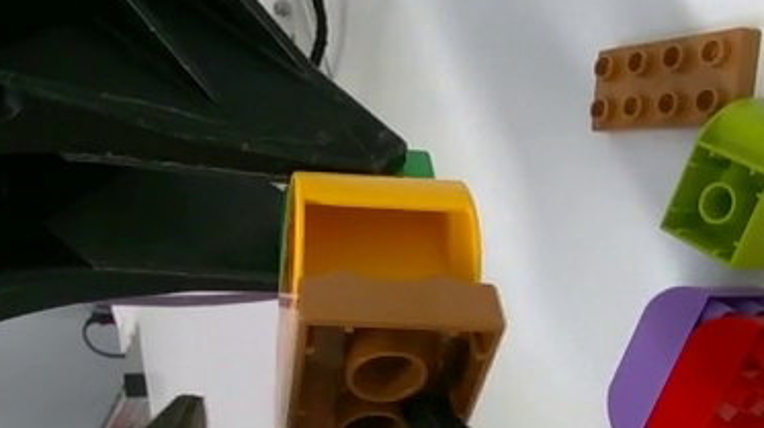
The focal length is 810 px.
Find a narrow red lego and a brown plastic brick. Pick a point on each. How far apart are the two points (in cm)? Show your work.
Narrow red lego: at (736, 373), depth ~ 23.9 cm
Brown plastic brick: at (670, 82), depth ~ 28.4 cm
Offset in the image plane ~ 9.9 cm
Depth offset = 28.4 - 23.9 = 4.5 cm
Distance = sqrt(offset in the image plane**2 + depth offset**2) = sqrt(9.9**2 + 4.5**2) = 10.9 cm
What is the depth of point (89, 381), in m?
1.699
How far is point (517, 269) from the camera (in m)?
0.370
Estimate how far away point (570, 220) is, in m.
0.340
